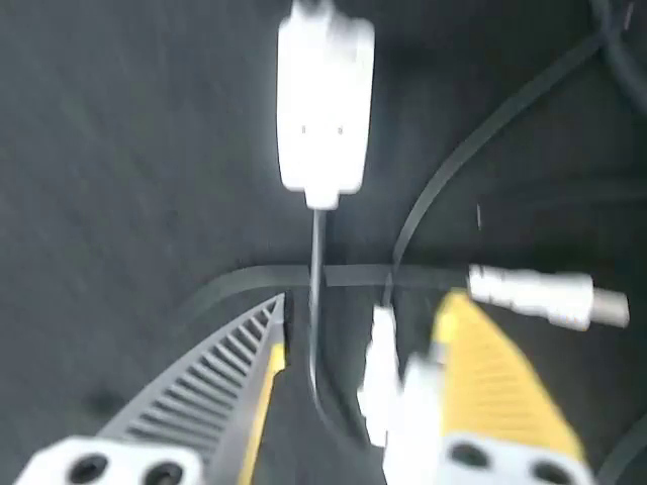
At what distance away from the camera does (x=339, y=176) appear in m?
0.140

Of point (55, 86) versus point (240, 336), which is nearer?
point (240, 336)

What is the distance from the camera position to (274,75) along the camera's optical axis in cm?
15.4

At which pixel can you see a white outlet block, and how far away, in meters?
(324,100), 0.129 meters

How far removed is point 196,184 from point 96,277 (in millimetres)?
59

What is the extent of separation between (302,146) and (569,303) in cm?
10.6

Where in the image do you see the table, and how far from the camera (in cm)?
[121,152], 16.6 cm

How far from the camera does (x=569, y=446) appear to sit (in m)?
0.078

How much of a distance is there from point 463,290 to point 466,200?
1.44 inches

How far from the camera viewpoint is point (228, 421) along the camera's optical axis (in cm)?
8.4

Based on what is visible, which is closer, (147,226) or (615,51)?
(615,51)

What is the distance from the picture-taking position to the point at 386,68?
0.151 meters

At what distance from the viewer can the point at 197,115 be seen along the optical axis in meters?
0.160

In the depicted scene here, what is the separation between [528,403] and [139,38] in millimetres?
152

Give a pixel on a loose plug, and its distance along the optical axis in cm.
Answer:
(546,298), 16.2 cm

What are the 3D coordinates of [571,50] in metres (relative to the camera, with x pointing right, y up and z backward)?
(0.083, 0.060, -0.147)

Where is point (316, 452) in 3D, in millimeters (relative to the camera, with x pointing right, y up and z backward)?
(2, -100, -215)

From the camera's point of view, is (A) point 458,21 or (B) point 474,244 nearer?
(A) point 458,21

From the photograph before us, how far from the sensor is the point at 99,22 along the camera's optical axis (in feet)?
0.496

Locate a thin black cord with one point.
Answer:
(315, 294)

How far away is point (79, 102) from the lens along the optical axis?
161 millimetres
